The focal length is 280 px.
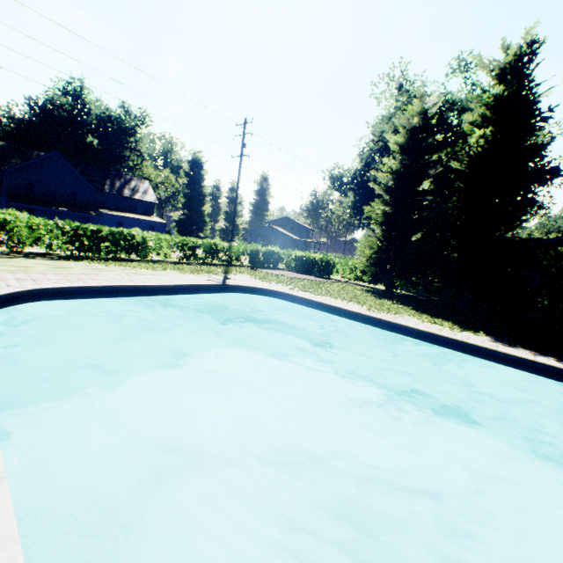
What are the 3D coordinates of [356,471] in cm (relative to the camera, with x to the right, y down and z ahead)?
(165, 418, 618)

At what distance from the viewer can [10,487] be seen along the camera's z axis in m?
5.00

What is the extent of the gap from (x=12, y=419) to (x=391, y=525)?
872 centimetres

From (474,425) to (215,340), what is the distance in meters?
10.1

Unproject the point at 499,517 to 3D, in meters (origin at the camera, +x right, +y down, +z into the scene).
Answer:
(4.14, 4.49, 5.36)

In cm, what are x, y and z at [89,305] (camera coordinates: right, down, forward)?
(-608, 77, 891)

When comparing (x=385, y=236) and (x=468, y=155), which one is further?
(x=385, y=236)

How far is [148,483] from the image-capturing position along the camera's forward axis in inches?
211

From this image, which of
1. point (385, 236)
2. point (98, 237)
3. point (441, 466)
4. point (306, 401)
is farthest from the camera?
point (385, 236)

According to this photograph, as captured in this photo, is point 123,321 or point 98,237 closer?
point 123,321

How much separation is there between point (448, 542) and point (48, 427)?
28.2 ft

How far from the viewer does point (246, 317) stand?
44.2 feet

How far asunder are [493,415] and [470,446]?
1286 mm

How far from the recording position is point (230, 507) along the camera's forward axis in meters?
5.04

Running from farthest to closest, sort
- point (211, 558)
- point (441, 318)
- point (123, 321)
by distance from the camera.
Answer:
point (441, 318) → point (123, 321) → point (211, 558)

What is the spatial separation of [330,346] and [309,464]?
558cm

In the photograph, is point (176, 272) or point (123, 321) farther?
point (176, 272)

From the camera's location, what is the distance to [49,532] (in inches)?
170

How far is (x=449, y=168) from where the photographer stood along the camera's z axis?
16172mm

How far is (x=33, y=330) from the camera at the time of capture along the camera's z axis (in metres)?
7.77

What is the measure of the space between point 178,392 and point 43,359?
391cm

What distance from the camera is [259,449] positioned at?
6586mm

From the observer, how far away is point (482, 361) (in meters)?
8.20
